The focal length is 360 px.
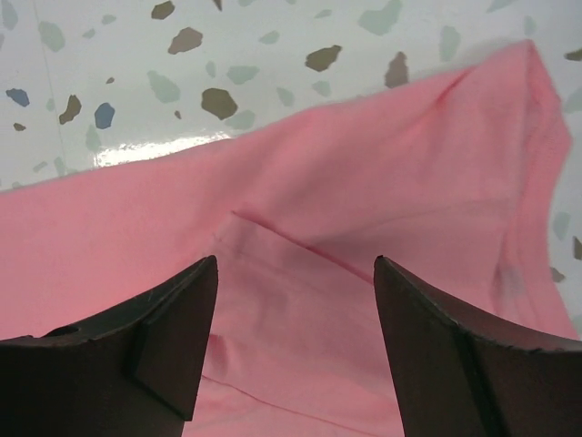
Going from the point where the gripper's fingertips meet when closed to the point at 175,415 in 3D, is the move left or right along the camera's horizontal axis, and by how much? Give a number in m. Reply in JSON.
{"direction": "left", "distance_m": 0.033}

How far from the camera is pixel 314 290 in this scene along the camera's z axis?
0.210m

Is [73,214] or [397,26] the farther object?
[73,214]

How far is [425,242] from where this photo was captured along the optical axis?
0.612 ft

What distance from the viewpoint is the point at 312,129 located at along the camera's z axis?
184mm

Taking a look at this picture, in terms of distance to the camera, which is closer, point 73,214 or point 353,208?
point 353,208

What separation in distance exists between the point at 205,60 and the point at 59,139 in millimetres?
104

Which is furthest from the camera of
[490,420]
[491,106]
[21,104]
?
[21,104]

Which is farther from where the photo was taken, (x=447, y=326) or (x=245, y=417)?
(x=245, y=417)

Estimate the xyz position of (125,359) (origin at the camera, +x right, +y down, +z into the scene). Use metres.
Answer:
(-0.035, 0.027, 0.072)

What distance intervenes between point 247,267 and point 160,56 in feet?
0.423

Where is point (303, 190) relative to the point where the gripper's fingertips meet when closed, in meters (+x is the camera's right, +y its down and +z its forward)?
(0.004, -0.036, 0.046)

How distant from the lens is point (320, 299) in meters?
0.210

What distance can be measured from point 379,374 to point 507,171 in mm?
133

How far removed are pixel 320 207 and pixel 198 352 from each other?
0.102 metres

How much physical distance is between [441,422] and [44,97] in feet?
0.847

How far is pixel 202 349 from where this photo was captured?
12.7cm

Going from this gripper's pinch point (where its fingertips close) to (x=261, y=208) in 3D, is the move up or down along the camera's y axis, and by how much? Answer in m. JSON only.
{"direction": "up", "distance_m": 0.027}

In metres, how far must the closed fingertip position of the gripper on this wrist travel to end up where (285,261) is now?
0.058

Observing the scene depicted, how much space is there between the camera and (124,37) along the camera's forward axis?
200mm

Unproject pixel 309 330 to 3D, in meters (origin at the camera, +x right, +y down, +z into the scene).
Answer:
(0.007, 0.063, 0.214)

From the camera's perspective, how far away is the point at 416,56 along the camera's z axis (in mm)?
182

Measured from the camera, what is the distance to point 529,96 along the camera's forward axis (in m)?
0.169

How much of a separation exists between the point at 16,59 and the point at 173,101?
10.1cm

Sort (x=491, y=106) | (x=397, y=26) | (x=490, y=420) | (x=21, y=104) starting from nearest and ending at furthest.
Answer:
(x=490, y=420), (x=491, y=106), (x=397, y=26), (x=21, y=104)

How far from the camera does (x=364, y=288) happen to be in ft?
0.670

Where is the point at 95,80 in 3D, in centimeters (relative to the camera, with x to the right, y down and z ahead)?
(-11.8, -8.4, 20.7)
